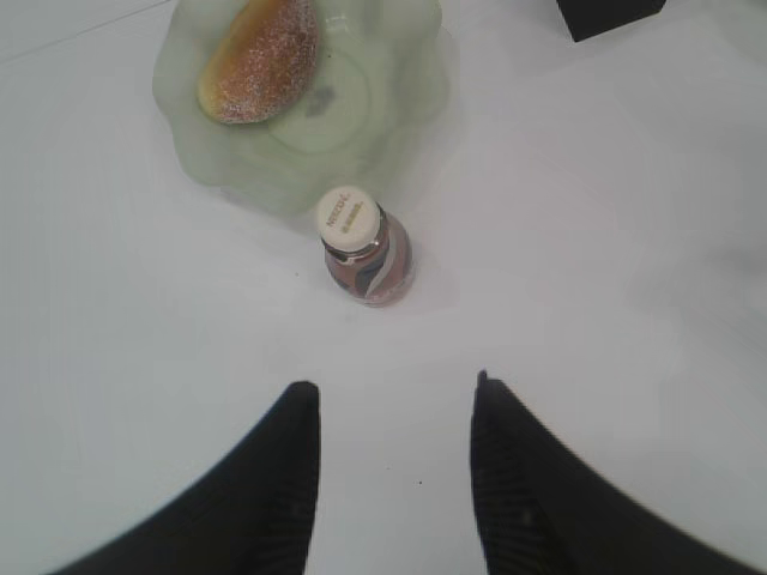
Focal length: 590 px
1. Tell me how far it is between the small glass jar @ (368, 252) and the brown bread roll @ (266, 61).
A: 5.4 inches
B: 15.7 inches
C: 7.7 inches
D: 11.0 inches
C: 7.7 inches
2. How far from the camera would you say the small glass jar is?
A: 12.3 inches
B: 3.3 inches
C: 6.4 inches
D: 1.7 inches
A: 12.3 inches
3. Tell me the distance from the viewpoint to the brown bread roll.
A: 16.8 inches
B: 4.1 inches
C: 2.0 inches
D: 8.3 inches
A: 16.8 inches
